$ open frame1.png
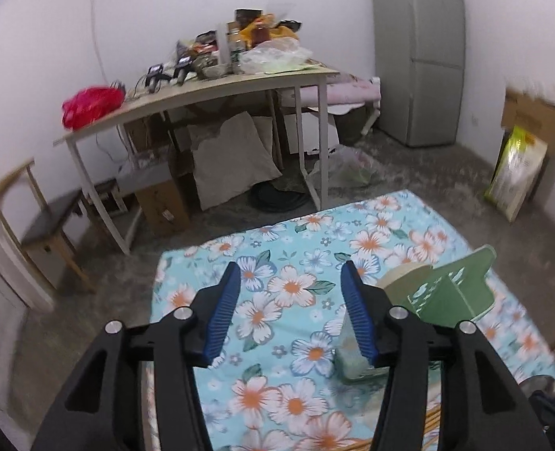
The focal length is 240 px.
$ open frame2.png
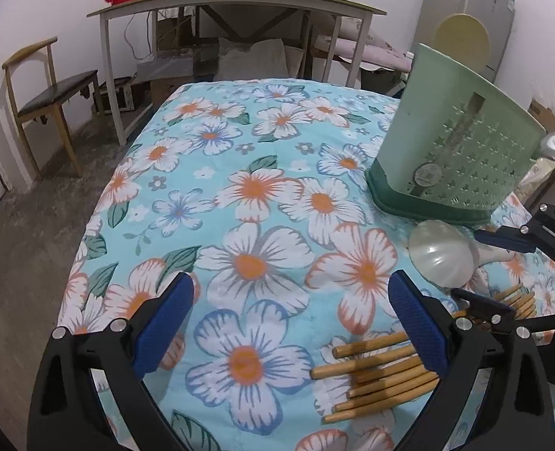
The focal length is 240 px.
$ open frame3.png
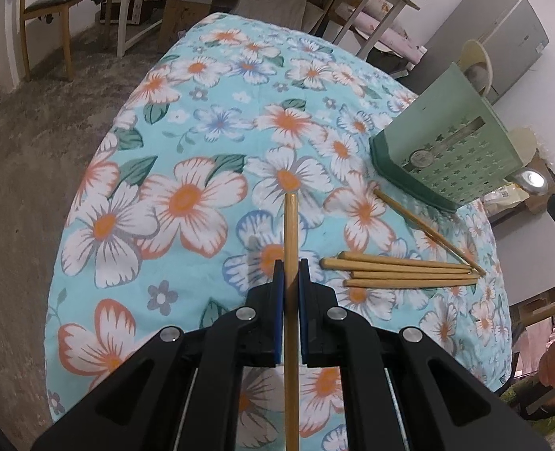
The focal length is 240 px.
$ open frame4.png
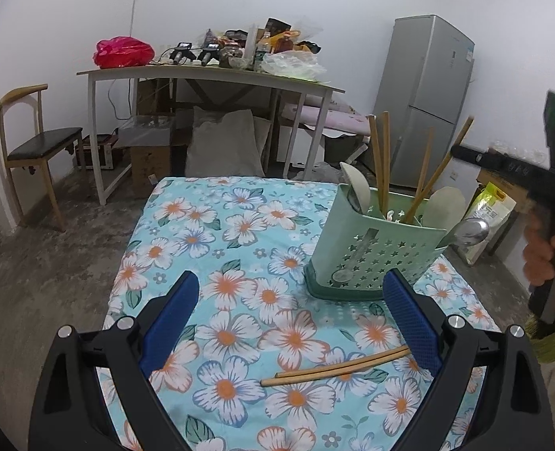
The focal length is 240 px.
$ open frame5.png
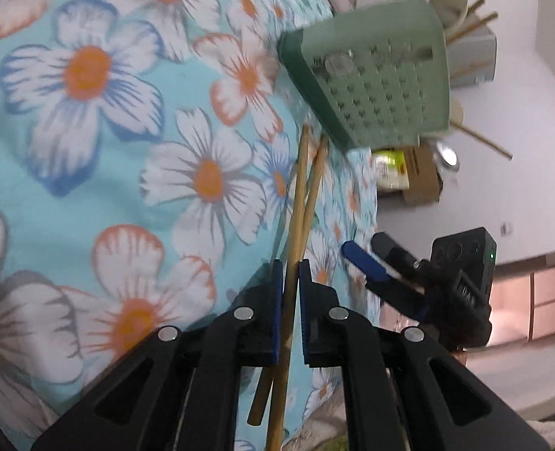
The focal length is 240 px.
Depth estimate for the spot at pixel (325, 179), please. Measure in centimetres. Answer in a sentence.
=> I'd estimate 21.5 cm.
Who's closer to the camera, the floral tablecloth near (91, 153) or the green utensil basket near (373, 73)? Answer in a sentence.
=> The nearer one is the floral tablecloth.
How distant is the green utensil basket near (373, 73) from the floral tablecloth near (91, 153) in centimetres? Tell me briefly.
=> Around 20.6 cm, point to point.
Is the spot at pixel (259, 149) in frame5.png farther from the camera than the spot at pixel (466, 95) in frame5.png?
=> No
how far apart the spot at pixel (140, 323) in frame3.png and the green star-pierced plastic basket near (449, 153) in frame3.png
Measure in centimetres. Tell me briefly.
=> Best guess: 28.6 cm.
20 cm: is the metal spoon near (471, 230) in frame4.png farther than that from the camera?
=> Yes
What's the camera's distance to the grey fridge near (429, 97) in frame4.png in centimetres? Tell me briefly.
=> Maybe 151.7 cm.
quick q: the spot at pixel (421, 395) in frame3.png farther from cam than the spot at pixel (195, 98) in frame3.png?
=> No
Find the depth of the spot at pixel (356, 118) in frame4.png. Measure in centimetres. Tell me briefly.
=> Around 193.3 cm.
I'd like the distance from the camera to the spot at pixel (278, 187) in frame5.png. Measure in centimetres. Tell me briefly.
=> Maybe 14.6 cm.
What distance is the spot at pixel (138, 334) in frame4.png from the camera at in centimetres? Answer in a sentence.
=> Its depth is about 6.7 cm.
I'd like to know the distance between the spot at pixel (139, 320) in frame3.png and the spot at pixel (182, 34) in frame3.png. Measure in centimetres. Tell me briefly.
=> About 127.5 cm.
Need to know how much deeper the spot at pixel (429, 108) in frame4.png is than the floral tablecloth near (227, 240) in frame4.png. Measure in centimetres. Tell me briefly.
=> Close to 122.3 cm.
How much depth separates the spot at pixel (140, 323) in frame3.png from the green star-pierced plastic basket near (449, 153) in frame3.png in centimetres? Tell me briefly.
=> About 8.5 cm further away.
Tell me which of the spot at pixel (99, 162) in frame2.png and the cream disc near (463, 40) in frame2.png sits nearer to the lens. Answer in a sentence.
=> The cream disc near (463, 40) in frame2.png is in front.
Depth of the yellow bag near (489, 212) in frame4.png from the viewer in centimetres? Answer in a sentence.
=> I'd say 110.8 cm.
